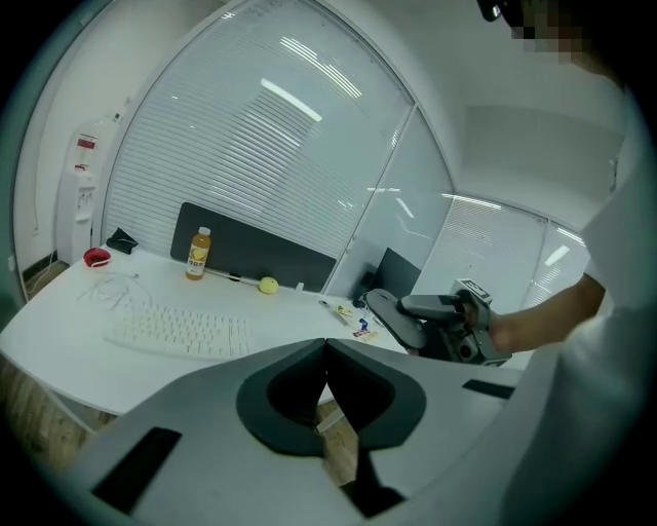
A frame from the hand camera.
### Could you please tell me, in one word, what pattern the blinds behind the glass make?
Stripes

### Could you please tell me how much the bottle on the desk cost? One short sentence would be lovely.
I'm sorry, but the photo doesn't show what the bottle cost.

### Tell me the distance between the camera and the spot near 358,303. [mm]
911

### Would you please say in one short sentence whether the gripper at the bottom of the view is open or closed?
The gripper looks closed, with its dark jaws meeting at the tips.

